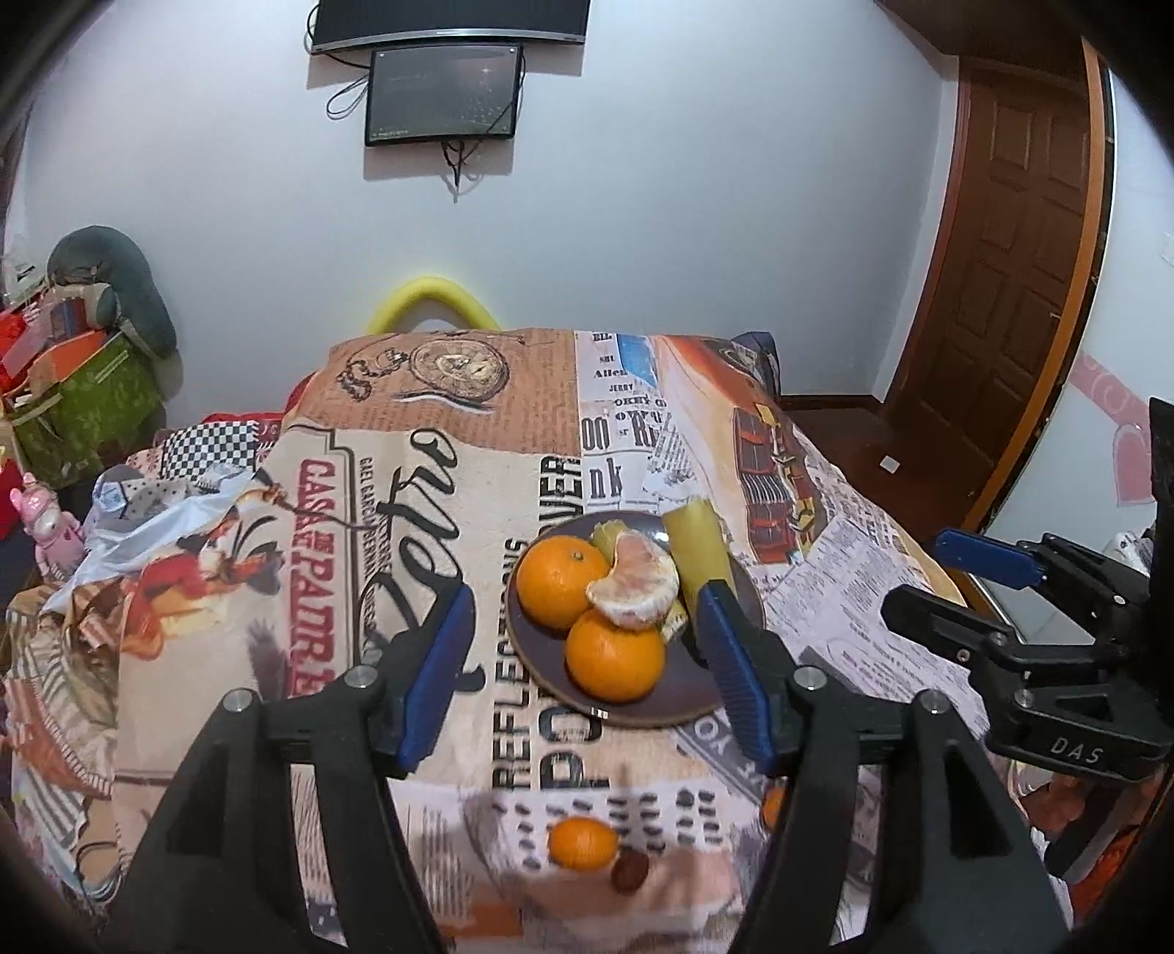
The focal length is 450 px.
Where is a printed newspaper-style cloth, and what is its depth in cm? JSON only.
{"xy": [353, 514], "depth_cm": 36.7}
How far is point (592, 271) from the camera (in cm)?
129.2
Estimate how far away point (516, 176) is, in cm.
104.7
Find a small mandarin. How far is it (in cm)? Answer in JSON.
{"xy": [584, 845], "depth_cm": 16.9}
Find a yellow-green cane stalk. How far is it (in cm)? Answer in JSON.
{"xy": [699, 547], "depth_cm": 28.7}
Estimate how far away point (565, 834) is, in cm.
17.5
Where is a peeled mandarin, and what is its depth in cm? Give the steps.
Position in the image: (637, 579)
Edge pixels: (611, 569), (673, 605)
Size in the image = sqrt((673 - 611)^2 + (605 - 569)^2) = 72 px
Real size: about 4.5 cm
Distance from the camera = focal length * real size / size in the image = 450 * 4.5 / 72 = 28.1 cm
